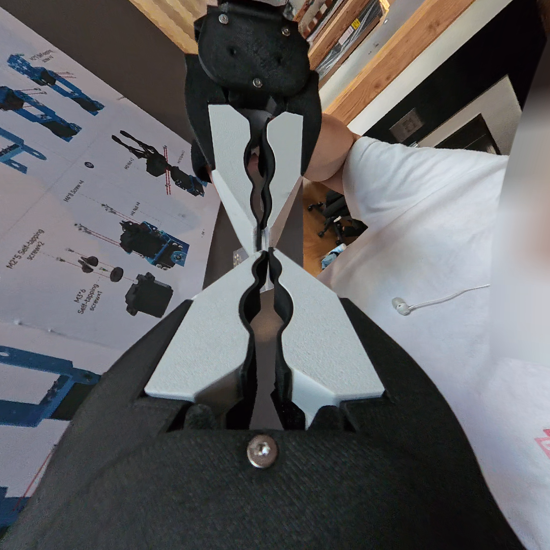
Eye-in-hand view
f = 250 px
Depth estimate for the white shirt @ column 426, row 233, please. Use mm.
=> Approximately 279 mm.
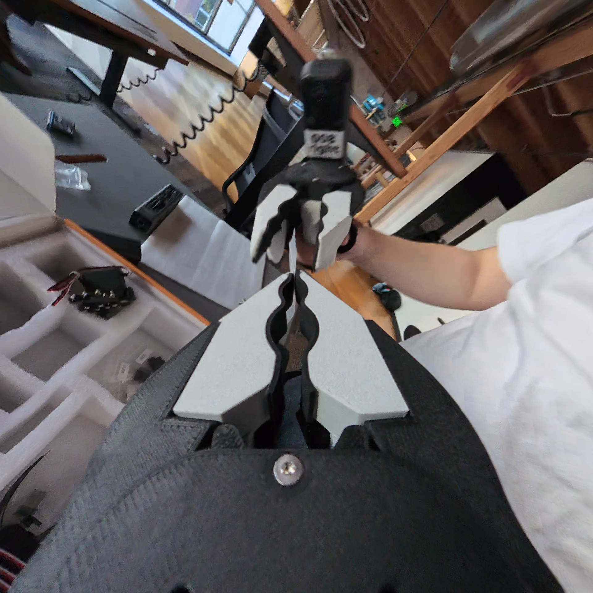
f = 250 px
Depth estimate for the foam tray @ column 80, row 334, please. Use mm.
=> Approximately 307 mm.
